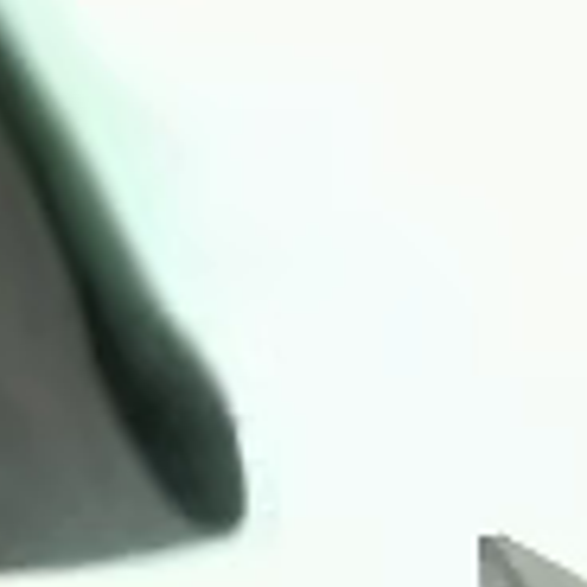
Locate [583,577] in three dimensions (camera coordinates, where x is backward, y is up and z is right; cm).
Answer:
(-19.2, -3.7, 3.7)

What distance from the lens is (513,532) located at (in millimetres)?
194

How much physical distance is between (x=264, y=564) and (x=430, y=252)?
2.63 inches

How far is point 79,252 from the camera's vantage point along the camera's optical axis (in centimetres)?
20.6

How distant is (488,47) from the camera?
0.527 ft

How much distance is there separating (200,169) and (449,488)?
5.4cm

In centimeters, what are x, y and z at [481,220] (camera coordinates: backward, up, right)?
(-17.2, 0.9, 2.2)

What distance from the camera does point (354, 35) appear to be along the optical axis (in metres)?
0.166

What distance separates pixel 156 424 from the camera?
0.216 m

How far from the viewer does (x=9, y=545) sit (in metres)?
0.250

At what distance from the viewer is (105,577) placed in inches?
9.53

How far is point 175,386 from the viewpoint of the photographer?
8.28 inches

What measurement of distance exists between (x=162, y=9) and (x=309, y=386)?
0.055 metres

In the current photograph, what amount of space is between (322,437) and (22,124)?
0.196 feet

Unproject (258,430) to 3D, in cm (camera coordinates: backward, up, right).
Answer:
(-20.7, -1.9, -0.5)

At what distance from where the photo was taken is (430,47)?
0.537ft

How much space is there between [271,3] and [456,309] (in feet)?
0.142

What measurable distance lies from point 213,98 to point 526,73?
0.041 m
